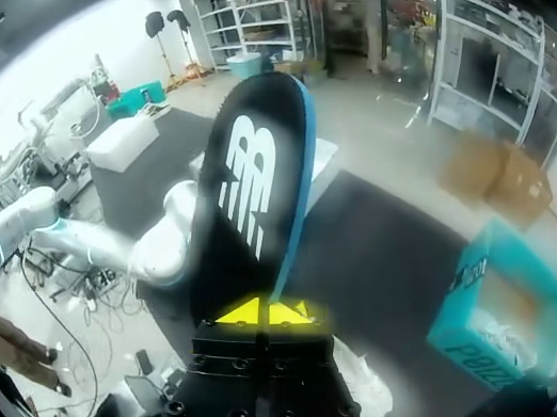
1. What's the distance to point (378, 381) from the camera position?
Somewhere near 26cm.
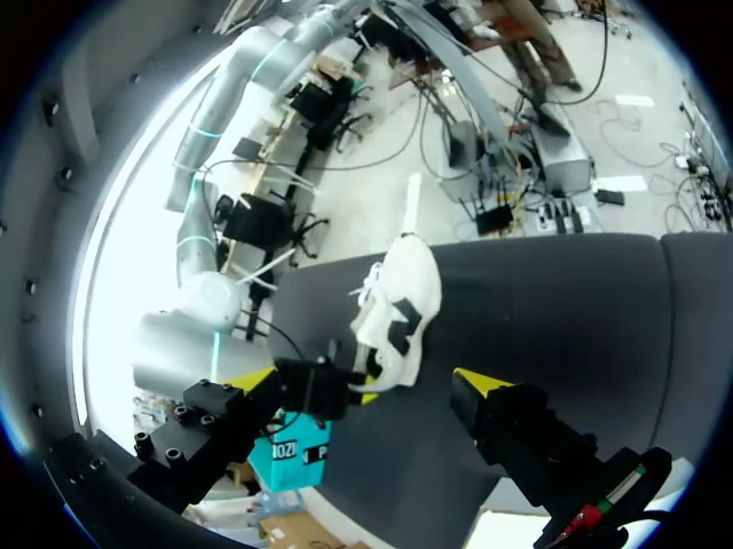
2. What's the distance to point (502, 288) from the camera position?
Somewhere near 36cm.
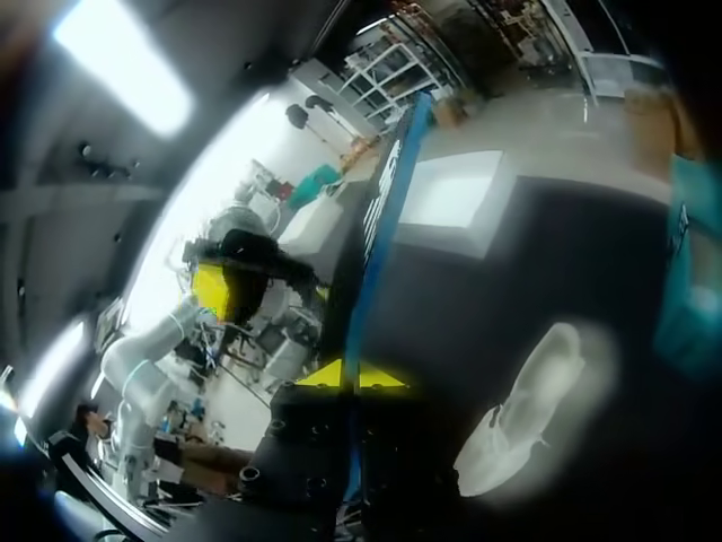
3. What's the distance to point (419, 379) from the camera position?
Somewhere near 44cm.
